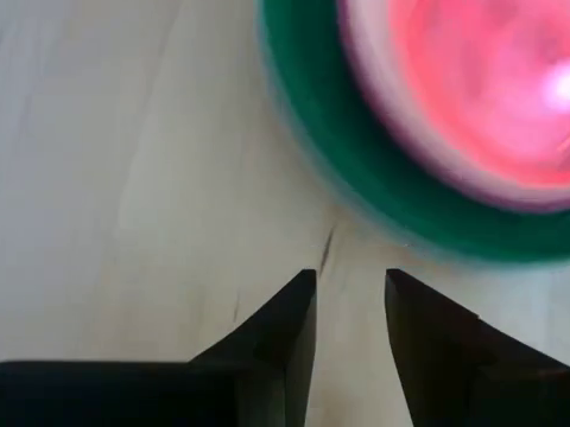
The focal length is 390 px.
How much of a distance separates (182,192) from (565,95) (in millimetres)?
215

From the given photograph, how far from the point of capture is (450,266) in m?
0.210

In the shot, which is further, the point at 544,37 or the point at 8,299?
the point at 544,37

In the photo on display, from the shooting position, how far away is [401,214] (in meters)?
0.168

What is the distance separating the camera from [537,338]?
0.214 m

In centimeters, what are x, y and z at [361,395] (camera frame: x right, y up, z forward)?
(3.8, -9.1, 18.8)

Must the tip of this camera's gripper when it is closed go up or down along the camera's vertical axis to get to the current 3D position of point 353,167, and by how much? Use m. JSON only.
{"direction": "up", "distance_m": 0.040}

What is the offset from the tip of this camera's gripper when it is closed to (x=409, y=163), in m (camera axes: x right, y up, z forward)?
(0.040, 0.044, 0.068)

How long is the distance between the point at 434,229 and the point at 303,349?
11.5cm

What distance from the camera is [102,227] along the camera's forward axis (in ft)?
0.580

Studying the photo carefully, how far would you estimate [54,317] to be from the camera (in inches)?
6.57

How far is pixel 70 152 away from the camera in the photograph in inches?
7.06

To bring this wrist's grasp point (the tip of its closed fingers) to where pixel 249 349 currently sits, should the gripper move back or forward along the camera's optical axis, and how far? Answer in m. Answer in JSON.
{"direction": "back", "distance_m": 0.046}

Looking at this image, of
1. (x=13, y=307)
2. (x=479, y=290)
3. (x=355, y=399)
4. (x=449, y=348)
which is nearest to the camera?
(x=449, y=348)

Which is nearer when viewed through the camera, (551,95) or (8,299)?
(8,299)

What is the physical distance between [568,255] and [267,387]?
194 mm

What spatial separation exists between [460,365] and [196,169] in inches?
6.12

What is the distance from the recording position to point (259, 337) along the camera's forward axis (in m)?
0.066

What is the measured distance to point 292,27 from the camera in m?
0.181

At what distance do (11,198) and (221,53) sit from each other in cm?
11.8

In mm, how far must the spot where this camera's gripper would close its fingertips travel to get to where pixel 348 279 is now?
91

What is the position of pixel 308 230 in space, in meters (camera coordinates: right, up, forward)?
(0.012, -0.009, 0.197)

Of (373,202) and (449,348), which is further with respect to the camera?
(373,202)

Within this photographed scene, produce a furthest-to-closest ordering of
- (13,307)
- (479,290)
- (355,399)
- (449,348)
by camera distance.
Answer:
(479,290) → (355,399) → (13,307) → (449,348)

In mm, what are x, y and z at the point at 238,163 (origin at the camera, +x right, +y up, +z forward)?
(-23, 25, 195)

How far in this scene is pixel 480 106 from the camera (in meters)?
0.190

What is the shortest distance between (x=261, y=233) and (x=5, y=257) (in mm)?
108
